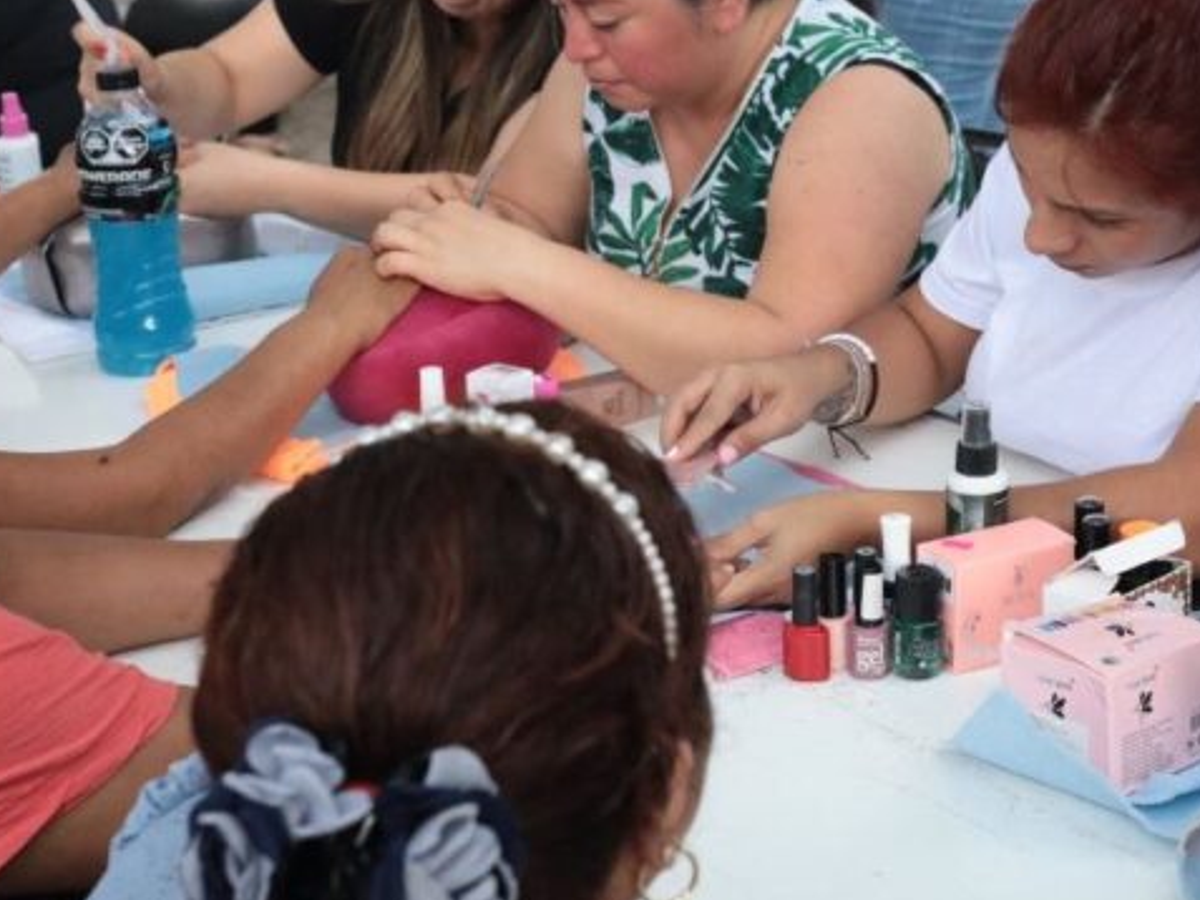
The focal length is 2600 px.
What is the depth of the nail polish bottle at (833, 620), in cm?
219.7
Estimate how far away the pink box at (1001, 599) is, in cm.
218.4
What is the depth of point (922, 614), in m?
2.16
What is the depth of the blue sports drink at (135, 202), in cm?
295.9
